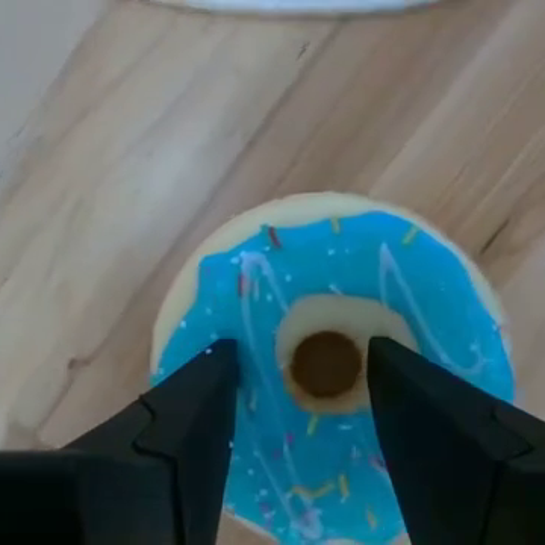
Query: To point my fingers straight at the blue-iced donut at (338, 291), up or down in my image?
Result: Up
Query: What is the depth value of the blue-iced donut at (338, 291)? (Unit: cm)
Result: 10.1 cm
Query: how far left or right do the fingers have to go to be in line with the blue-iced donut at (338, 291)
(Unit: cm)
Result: 0.5 cm to the right
